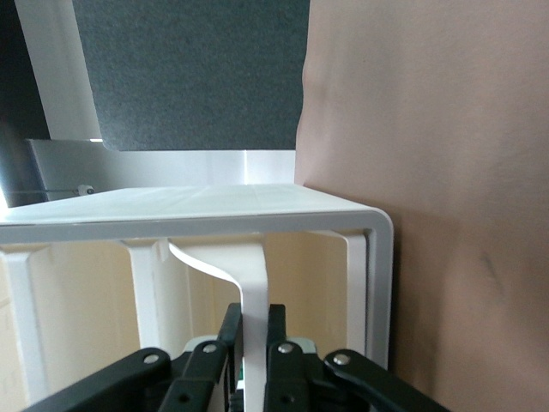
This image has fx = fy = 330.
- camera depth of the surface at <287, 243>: 23.6 cm
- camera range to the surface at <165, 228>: 18.2 cm
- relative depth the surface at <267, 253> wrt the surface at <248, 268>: 6.9 cm
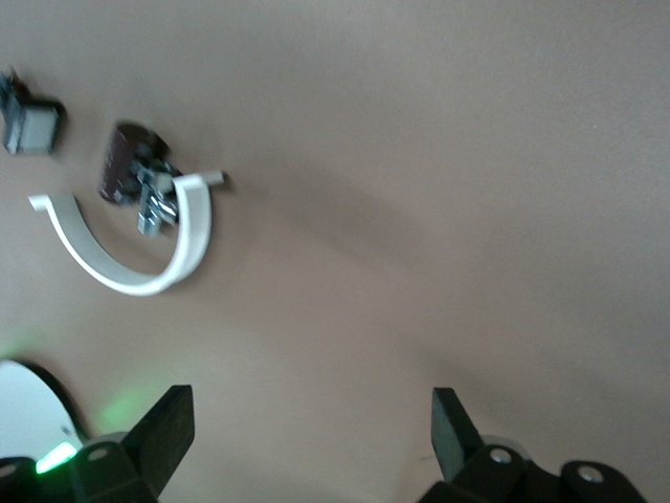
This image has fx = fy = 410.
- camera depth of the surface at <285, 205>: 28.8 cm
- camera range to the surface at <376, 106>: 24.4 cm
